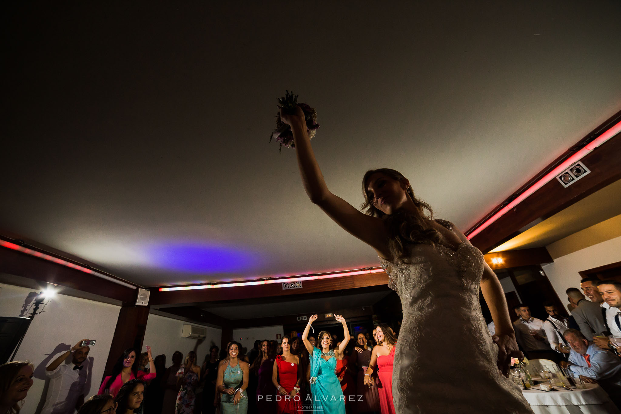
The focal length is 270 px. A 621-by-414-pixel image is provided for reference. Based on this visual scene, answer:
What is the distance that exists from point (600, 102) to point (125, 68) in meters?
3.83

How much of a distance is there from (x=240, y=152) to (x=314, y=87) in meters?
0.95

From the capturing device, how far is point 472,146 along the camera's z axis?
9.05 ft

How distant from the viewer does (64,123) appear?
82.1 inches

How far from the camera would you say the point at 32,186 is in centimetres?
273

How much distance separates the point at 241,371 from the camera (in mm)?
4906

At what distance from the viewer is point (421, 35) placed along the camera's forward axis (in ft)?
5.71

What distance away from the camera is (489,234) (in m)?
4.40

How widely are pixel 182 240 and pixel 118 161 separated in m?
1.84

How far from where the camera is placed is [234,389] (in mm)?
4660

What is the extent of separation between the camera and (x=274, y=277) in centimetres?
605

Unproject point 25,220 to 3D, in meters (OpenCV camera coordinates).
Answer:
(-3.48, 0.17, 3.29)

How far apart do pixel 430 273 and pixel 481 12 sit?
5.75 ft

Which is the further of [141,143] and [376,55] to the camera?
[141,143]

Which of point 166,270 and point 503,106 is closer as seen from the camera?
point 503,106

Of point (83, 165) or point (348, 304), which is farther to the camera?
point (348, 304)

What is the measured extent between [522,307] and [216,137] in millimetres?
6483

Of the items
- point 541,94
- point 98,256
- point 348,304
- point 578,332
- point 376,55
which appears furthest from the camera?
point 348,304

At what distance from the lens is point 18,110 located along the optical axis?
1.95 m

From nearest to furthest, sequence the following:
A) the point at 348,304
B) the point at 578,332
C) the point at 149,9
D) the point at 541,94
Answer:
1. the point at 149,9
2. the point at 541,94
3. the point at 578,332
4. the point at 348,304

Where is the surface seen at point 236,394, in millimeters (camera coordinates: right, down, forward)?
(-1252, 3190, 4578)

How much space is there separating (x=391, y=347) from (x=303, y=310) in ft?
18.8

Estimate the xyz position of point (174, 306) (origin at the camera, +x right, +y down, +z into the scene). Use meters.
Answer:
(-3.14, 2.28, 6.19)
